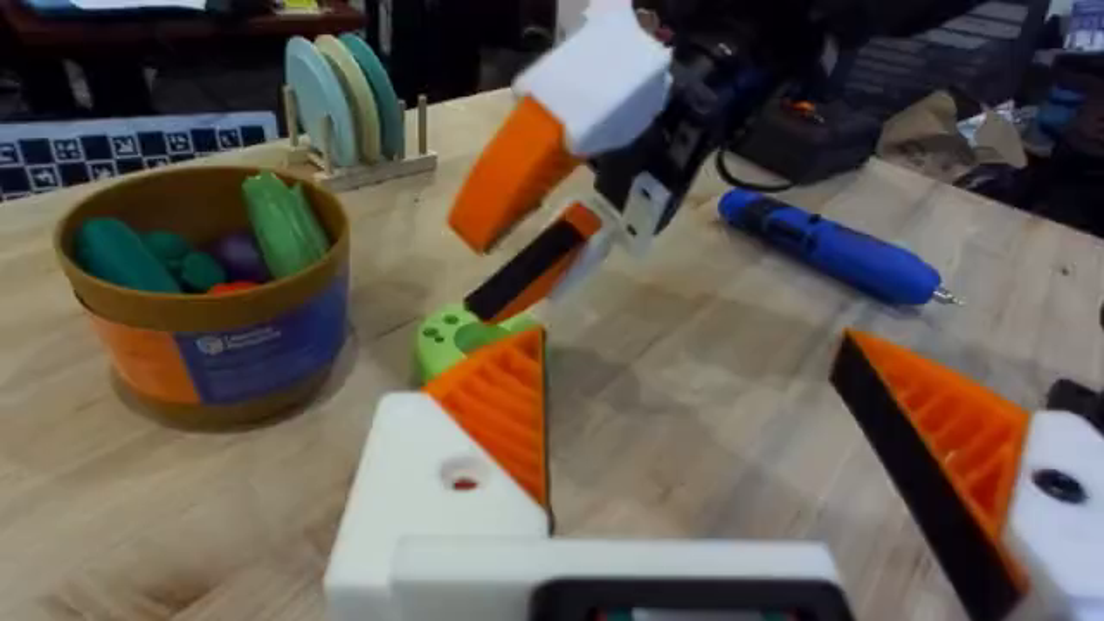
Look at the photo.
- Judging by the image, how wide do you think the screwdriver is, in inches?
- approximately 1.7 inches
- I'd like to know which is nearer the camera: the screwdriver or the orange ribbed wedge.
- the orange ribbed wedge
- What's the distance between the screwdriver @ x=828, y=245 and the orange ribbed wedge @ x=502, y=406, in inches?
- approximately 20.0 inches
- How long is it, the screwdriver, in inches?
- approximately 8.9 inches
